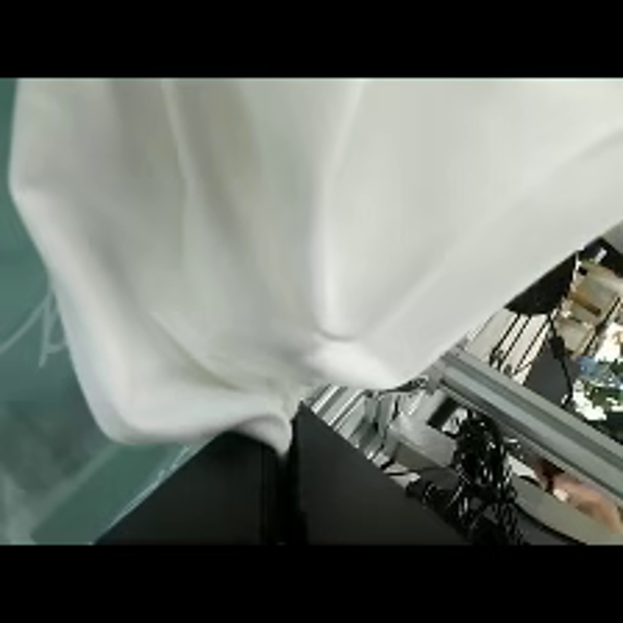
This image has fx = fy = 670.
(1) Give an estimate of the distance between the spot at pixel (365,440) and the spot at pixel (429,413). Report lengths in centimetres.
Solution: 4.8
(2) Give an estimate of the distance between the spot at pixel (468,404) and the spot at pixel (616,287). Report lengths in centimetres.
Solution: 233.4
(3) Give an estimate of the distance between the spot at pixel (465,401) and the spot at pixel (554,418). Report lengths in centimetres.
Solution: 4.5
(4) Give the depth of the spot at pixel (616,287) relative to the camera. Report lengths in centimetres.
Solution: 241.5
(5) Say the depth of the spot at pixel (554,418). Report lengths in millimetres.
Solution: 340
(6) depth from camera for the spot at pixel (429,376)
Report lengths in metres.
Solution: 0.352
